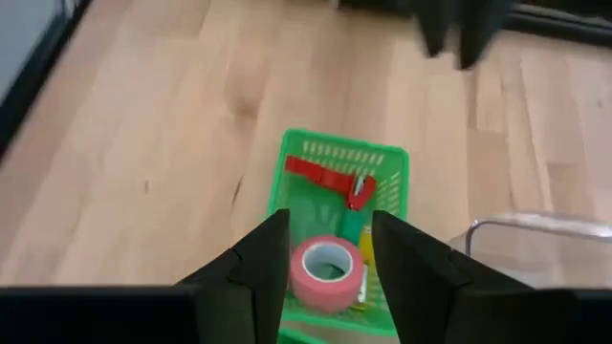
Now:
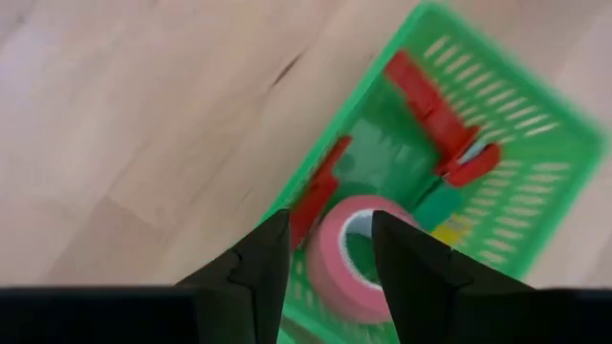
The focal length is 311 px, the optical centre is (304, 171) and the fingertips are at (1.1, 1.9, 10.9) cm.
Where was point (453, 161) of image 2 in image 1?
[351, 196]
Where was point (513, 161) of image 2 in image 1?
[382, 181]
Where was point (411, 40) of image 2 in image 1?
[290, 148]
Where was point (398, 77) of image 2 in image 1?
[295, 169]
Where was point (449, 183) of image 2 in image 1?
[354, 210]
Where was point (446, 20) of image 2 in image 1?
[300, 134]
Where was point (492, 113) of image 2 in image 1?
[355, 162]
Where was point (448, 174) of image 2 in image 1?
[352, 204]
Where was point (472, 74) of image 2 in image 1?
[330, 150]
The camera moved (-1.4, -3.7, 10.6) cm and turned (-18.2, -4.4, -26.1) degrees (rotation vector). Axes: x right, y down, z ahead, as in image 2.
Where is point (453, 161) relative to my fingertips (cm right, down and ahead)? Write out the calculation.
Same point in image 1: (351, 196)
Lens distortion: small
Corrected for the turn = (351, 196) rotated by (18.2, 4.4, 26.1) degrees = (382, 123)
Disparity in x = 382 - 453 = -71 px
Pixels from centre = 382 - 304 = 78 px
Depth = (focal length · move right - pixels from centre · move ahead) / disparity = (311 · (-1.4) - 78 · 10.6) / (-71) = (-435.4 - 826.8) / (-71) = -1262.2 / (-71) = 17.8 cm
Right of the camera = (x - centre x) · depth / focal length = (453 - 304) · 17.8 / 311 = 8.5 cm
Down from the camera = (y - centre y) · depth / focal length = (161 - 171) · 17.8 / 311 = -0.6 cm
Offset = (right, down, depth) - fingertips = (8.5, -0.6, 17.8) - (1.1, 1.9, 10.9) = (7.4, -2.5, 6.9) cm
Would closing now pinch that exact spot? no
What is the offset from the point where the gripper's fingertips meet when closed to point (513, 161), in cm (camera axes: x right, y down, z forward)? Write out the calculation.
Same point in image 1: (382, 181)
Lens distortion: small
Corrected for the turn = (382, 181) rotated by (18.2, 4.4, 26.1) degrees = (419, 124)
Disparity in x = 419 - 513 = -94 px
Pixels from centre = 419 - 304 = 115 px
Depth = (focal length · move right - pixels from centre · move ahead) / disparity = (311 · (-1.4) - 115 · 10.6) / (-94) = (-435.4 - 1219) / (-94) = -1654.4 / (-94) = 17.6 cm
Right of the camera = (x - centre x) · depth / focal length = (513 - 304) · 17.6 / 311 = 11.8 cm
Down from the camera = (y - centre y) · depth / focal length = (161 - 171) · 17.6 / 311 = -0.6 cm
Offset = (right, down, depth) - fingertips = (11.8, -0.6, 17.6) - (1.1, 1.9, 10.9) = (10.7, -2.5, 6.7) cm
Would closing now pinch that exact spot? no
